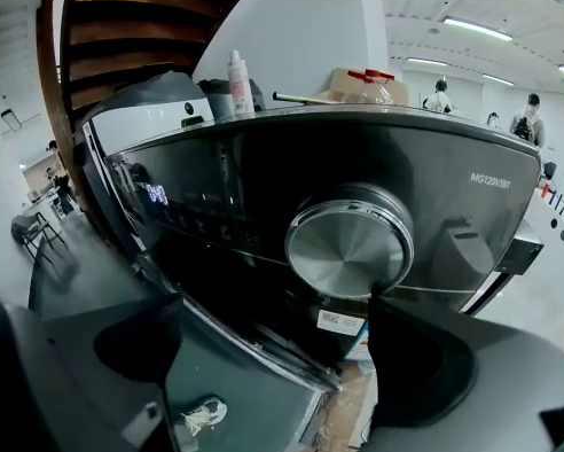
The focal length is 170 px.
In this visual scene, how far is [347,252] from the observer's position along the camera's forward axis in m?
0.081

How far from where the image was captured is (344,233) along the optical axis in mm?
76

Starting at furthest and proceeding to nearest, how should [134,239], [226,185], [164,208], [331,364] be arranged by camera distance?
[134,239], [331,364], [164,208], [226,185]

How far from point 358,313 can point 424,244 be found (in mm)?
81

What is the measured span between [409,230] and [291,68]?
5.361ft

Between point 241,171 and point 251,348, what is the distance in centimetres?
20.2

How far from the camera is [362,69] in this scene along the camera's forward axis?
949mm

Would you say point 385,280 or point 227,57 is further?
point 227,57

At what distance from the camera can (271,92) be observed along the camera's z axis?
1.263 m

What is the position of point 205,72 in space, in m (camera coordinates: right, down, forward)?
(-0.735, -1.508, 1.245)

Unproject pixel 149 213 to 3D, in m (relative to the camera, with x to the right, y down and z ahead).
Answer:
(-0.172, -0.013, 0.190)

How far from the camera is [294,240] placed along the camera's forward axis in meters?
0.089

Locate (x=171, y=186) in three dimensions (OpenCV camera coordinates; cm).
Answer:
(-10.0, -3.5, 13.6)

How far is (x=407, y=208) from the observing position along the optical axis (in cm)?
7.3

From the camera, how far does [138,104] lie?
1.282 ft

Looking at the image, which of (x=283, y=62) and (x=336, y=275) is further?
(x=283, y=62)

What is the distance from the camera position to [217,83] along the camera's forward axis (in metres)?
0.862

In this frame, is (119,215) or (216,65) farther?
(216,65)

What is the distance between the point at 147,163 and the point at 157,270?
0.524 feet

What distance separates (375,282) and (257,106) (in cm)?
136.6

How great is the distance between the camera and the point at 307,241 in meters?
0.086

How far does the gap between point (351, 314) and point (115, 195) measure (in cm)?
88.0

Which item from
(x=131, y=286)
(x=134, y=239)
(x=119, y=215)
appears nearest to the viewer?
(x=119, y=215)
